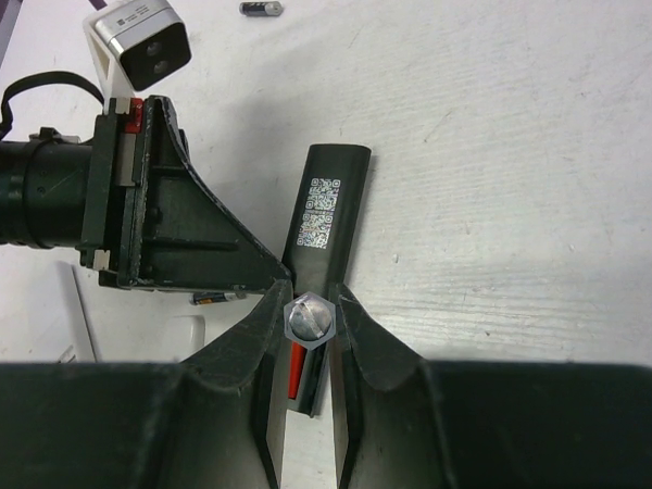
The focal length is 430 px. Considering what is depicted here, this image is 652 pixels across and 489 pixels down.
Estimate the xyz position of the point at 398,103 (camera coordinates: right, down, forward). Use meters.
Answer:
(0.043, -0.083, 0.251)

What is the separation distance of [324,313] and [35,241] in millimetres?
181

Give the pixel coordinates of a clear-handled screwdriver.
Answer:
[306, 318]

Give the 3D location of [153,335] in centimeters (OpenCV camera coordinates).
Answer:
(-12.5, 6.6, 30.7)

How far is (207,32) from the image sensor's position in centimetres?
38.2

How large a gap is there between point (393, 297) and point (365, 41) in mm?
171

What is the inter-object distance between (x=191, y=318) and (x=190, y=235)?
0.097 metres

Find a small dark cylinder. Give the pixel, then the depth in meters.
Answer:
(261, 8), 0.335 meters

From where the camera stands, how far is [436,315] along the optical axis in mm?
206

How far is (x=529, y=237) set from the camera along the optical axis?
0.635 feet

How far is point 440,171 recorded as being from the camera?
0.741 ft

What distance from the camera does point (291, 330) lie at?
0.379ft

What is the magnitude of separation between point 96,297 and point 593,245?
0.359 m

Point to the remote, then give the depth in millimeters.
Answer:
[327,224], 236 millimeters

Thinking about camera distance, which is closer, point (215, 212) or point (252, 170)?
point (215, 212)

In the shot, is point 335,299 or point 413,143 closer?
point 335,299

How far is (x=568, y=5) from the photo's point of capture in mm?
214

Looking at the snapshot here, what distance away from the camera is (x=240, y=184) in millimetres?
303

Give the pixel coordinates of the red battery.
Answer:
(296, 372)

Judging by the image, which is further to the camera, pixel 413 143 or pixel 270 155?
pixel 270 155

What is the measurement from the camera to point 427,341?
20.5 centimetres
